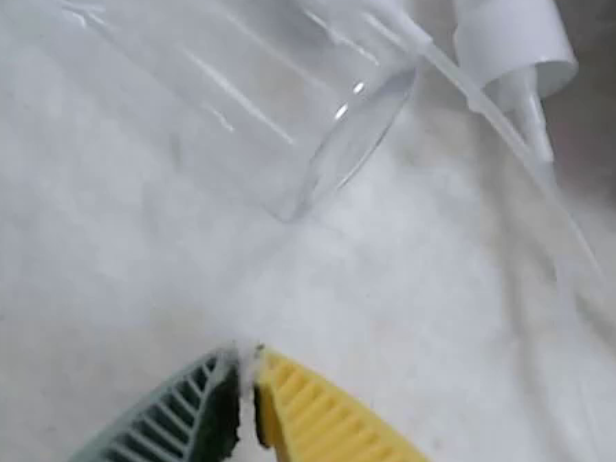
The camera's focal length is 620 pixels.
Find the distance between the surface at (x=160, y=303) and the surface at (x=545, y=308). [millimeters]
Straight line: 105 mm.
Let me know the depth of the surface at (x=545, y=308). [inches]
About 7 in.
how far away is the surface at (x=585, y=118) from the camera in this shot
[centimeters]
Depth: 18 cm.
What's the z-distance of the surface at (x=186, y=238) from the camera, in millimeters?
Roughly 173 mm.
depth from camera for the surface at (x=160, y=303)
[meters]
It's roughly 0.17 m from the lens.
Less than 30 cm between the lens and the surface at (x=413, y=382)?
yes
